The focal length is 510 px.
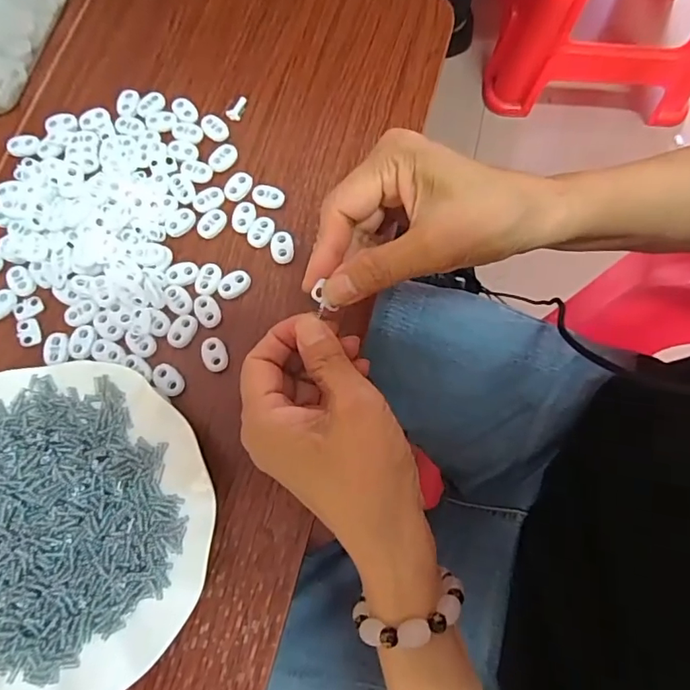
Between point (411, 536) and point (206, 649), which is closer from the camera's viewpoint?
point (411, 536)

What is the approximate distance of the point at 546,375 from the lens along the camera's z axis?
42.6cm

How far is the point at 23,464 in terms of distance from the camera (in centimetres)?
29.7

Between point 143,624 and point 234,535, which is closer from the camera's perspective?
point 143,624

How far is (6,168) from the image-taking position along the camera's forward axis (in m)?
0.369

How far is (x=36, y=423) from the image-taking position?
30.5 centimetres

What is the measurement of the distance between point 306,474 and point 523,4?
3.112ft

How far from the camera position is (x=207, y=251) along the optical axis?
352 millimetres

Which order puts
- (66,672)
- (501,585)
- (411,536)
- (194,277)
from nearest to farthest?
(411,536) < (66,672) < (194,277) < (501,585)

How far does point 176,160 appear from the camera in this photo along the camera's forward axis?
365mm

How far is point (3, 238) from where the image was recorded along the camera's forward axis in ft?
1.143

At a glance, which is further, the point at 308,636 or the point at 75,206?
the point at 308,636

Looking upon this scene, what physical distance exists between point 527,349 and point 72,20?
45.6cm

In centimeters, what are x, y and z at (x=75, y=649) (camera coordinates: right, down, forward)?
(-14.4, 16.3, 27.7)

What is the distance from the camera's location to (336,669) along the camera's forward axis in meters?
0.394

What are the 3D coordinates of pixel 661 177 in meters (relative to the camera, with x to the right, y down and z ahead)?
(0.187, -0.099, 0.292)

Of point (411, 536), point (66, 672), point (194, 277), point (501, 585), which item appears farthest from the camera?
point (501, 585)

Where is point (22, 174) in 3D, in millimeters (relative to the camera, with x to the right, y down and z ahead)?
(-227, -121, 363)

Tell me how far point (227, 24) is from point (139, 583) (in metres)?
0.403

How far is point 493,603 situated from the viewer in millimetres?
380

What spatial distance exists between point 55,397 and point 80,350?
3.6 cm

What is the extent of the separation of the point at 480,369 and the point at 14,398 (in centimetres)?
33.8

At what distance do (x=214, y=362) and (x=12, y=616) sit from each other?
0.171 metres
